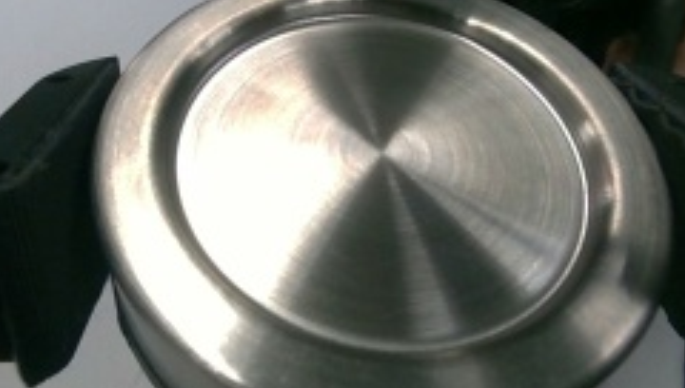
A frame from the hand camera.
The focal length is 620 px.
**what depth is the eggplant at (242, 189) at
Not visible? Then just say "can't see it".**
can't see it

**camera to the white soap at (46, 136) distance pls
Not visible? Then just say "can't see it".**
can't see it

**At what distance from the camera does the metal lid at (381, 206) appear? Not visible? Then just say "can't see it".**
0.08 m

